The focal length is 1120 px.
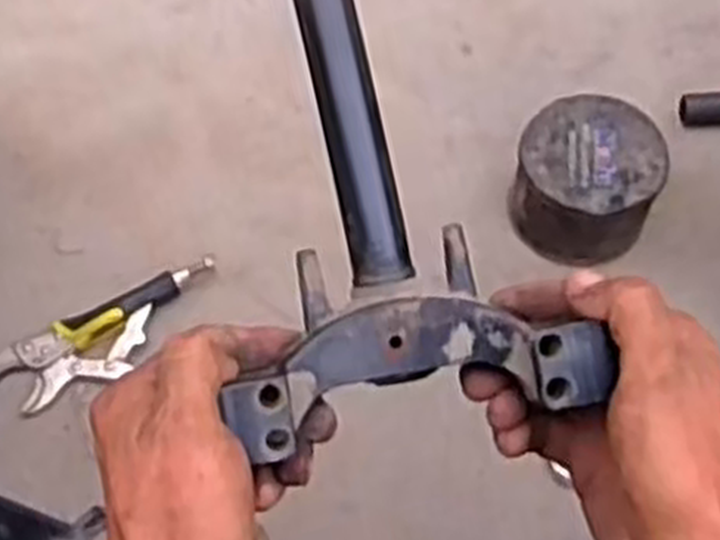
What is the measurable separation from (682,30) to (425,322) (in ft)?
2.656

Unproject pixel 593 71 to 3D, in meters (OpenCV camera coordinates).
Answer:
(0.232, -0.196, 1.131)

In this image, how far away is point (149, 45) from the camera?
115.9cm

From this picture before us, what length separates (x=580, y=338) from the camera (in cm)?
42.3

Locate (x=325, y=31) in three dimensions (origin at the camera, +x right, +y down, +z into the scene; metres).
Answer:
(-0.014, -0.098, 0.469)

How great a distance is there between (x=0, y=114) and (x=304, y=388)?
799 millimetres

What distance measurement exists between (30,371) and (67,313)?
0.066m

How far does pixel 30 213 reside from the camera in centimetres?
107.9

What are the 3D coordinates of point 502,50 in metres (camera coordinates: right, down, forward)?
(0.144, -0.221, 1.153)

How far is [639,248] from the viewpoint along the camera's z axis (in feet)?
3.338

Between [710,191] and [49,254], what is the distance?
0.626m

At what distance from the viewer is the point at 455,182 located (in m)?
1.082

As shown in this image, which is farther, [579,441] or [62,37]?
[62,37]

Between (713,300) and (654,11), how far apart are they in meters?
0.342

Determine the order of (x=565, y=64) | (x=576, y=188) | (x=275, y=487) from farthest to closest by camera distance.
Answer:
(x=565, y=64) → (x=576, y=188) → (x=275, y=487)

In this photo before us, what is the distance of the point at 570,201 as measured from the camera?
37.79 inches

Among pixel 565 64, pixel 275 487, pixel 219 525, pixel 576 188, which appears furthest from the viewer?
pixel 565 64

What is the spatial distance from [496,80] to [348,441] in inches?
16.29

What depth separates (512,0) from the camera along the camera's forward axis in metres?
1.181

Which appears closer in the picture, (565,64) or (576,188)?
(576,188)

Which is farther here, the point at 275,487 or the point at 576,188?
the point at 576,188

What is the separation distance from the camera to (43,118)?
3.693 ft

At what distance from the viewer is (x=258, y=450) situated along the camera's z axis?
1.373 feet
